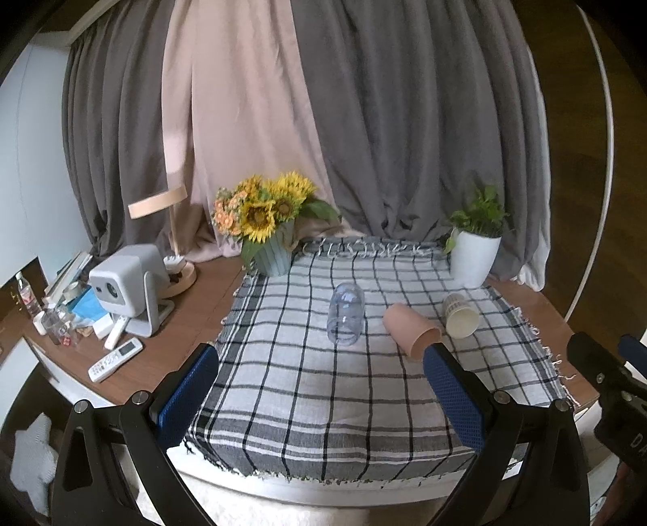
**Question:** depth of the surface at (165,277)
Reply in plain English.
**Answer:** The camera sees the surface at (165,277) at a depth of 52.4 cm.

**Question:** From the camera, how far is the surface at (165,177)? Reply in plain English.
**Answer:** The z-distance from the camera to the surface at (165,177) is 69.6 cm.

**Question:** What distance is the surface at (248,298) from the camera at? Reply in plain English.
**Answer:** The distance between the camera and the surface at (248,298) comes out to 59.8 cm.

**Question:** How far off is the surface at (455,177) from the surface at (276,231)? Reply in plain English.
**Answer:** Going straight from the surface at (276,231) to the surface at (455,177) covers 54.2 cm.

